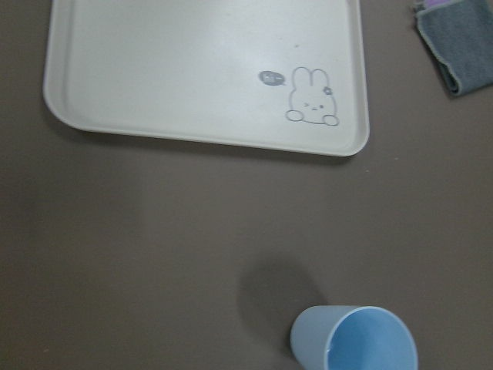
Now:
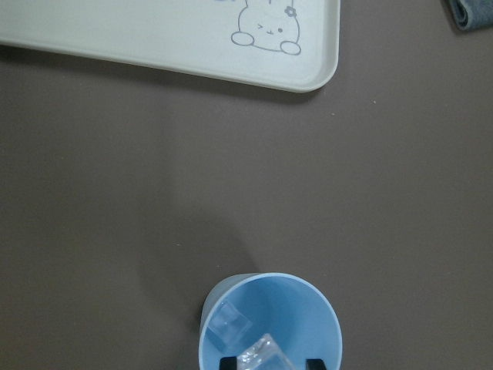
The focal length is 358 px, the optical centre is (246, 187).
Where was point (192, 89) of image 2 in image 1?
[261, 159]
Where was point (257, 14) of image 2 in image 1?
[303, 95]
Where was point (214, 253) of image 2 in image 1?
[290, 290]
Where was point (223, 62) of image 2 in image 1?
[282, 135]
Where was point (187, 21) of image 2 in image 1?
[253, 105]
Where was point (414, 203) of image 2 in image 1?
[433, 236]
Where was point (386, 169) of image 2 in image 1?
[410, 212]
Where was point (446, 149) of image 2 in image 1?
[452, 191]
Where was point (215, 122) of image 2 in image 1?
[280, 184]
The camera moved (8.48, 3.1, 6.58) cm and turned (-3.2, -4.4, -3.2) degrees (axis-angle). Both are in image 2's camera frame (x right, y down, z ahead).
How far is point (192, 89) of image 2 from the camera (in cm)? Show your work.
In image 1: (261, 159)
Lens distortion: small
Corrected for the turn = (261, 159) rotated by (3.2, 4.4, 3.2) degrees = (291, 140)
Shift in x = 291 − 192 = 99 px
Pixels from centre = 291 − 246 = 45 px
Depth = (focal length × move right − pixels from centre × move ahead) / shift = (358 × 8.48 − 45 × 6.58) / 99 = (3035.84 − 296.1) / 99 = 2739.74 / 99 = 27.7 cm
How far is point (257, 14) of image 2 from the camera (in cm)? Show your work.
In image 1: (303, 95)
Lens distortion: small
Corrected for the turn = (303, 95) rotated by (3.2, 4.4, 3.2) degrees = (339, 76)
Shift in x = 339 − 257 = 82 px
Pixels from centre = 339 − 246 = 93 px
Depth = (focal length × move right − pixels from centre × move ahead) / shift = (358 × 8.48 − 93 × 6.58) / 82 = (3035.84 − 611.94) / 82 = 2423.9 / 82 = 29.6 cm
